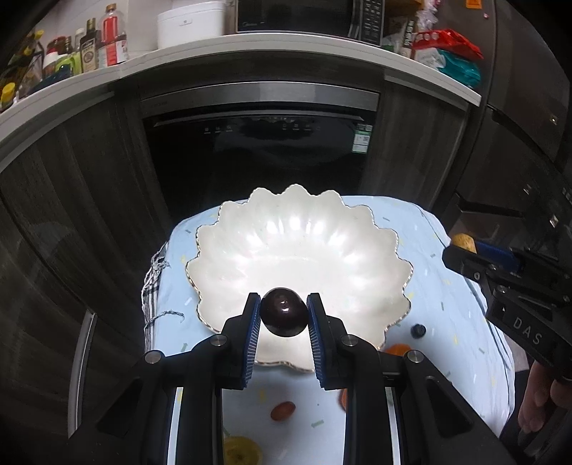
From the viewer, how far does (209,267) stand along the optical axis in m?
0.269

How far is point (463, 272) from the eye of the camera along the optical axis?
0.114 m

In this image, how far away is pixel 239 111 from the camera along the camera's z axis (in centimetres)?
43.4

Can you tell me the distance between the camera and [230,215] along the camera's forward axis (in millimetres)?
317

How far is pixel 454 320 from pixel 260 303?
0.333 m

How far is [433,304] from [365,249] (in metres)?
0.148

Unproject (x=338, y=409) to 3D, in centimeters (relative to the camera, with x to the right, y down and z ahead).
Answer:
(6.3, 18.9, 19.2)

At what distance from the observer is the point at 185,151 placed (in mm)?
490

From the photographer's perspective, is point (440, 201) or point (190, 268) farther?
point (440, 201)

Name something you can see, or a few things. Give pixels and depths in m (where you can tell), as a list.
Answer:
- yellow-green fruit [240, 451]
- blueberry [417, 330]: 0.245 m
- pale blue tablecloth [446, 322]: 0.255 m
- dark plum [284, 316]: 0.105 m
- red fruit [282, 411]: 0.182 m
- white scalloped bowl [296, 250]: 0.342 m

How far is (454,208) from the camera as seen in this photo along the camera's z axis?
1.848 feet

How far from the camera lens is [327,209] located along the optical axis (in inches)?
13.99

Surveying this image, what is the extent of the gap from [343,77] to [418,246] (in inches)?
15.79

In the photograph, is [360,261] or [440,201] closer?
[360,261]

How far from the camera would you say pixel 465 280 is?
30.2 cm

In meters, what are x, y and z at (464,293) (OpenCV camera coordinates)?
(0.325, 0.090, 0.284)

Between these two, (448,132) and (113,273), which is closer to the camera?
(113,273)

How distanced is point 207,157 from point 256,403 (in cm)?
53.8
